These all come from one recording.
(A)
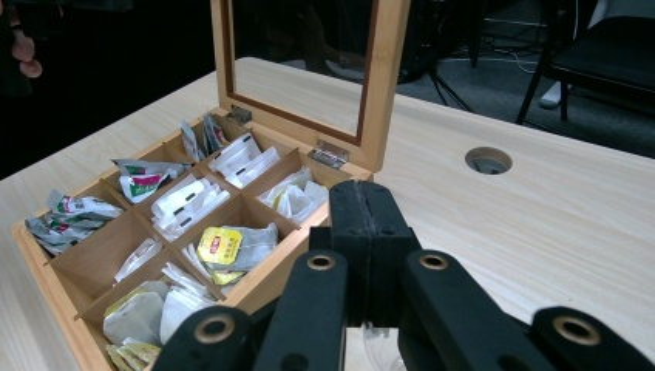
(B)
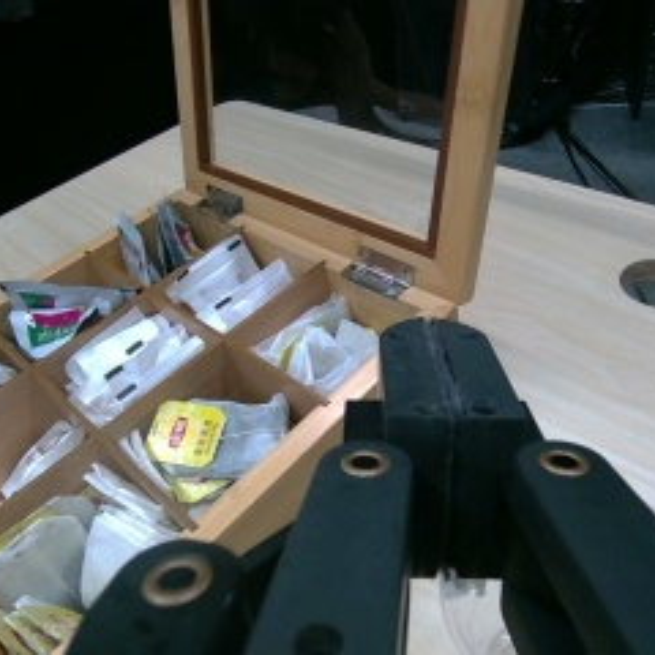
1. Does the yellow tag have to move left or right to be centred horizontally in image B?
right
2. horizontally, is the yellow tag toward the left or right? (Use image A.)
left
